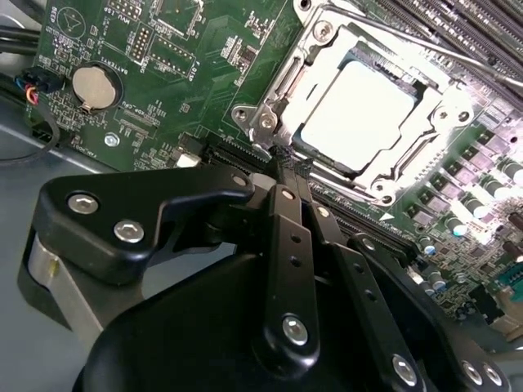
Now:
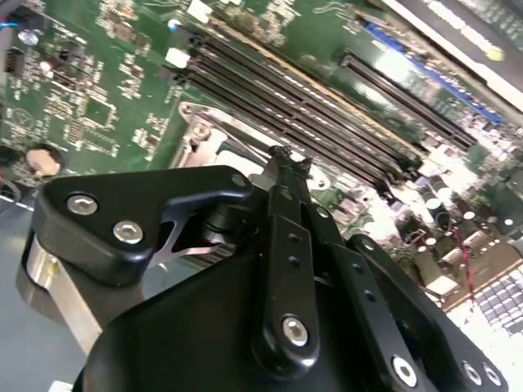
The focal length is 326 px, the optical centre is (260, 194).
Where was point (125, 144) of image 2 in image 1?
[209, 60]
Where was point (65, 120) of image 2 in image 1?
[131, 24]
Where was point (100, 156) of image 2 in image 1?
[171, 80]
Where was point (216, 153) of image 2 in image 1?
[339, 68]
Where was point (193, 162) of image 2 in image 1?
[303, 83]
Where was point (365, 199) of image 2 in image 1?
[515, 139]
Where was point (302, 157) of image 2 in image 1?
[447, 75]
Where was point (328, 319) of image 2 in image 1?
on the gripper
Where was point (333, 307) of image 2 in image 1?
on the gripper
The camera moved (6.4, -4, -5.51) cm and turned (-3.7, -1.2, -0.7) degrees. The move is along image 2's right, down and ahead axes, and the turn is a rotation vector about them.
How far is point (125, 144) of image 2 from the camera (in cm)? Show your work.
Match in image 1: (209, 60)
Lens distortion: small
With the camera's turn undone = (209, 60) rotated by (3.7, 1.2, 0.7) degrees = (216, 35)
Disparity in y = 35 - 144 = -109 px
Pixels from centre = 35 - 194 = -159 px
Depth = (focal length * move down - pixels from centre * move ahead) / disparity = (326 * (-4) - (-159) * (-5.51)) / (-109) = (-1304 - 876.09) / (-109) = -2180.09 / (-109) = 20.0 cm
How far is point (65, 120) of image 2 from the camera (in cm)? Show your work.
Match in image 1: (131, 24)
Lens distortion: small
With the camera's turn undone = (131, 24) rotated by (3.7, 1.2, 0.7) degrees = (137, -4)
Disparity in y = -4 - 120 = -124 px
Pixels from centre = -4 - 194 = -198 px
Depth = (focal length * move down - pixels from centre * move ahead) / disparity = (326 * (-4) - (-198) * (-5.51)) / (-124) = (-1304 - 1090.98) / (-124) = -2394.98 / (-124) = 19.3 cm
